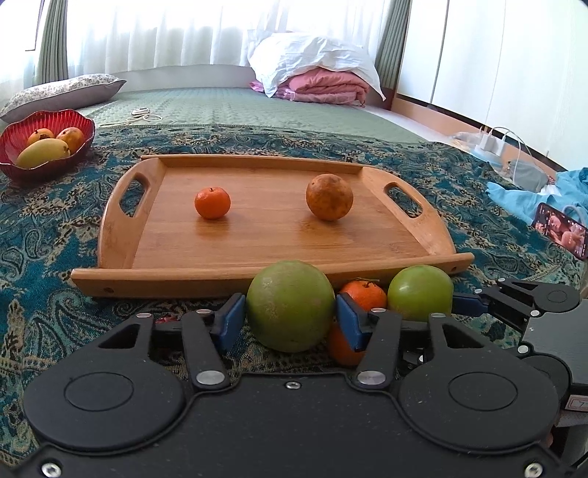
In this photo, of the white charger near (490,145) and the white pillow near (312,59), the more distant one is the white pillow.
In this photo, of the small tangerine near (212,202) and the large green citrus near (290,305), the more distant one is the small tangerine.
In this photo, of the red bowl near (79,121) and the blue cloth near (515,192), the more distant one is the blue cloth.
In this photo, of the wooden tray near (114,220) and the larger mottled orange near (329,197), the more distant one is the larger mottled orange.
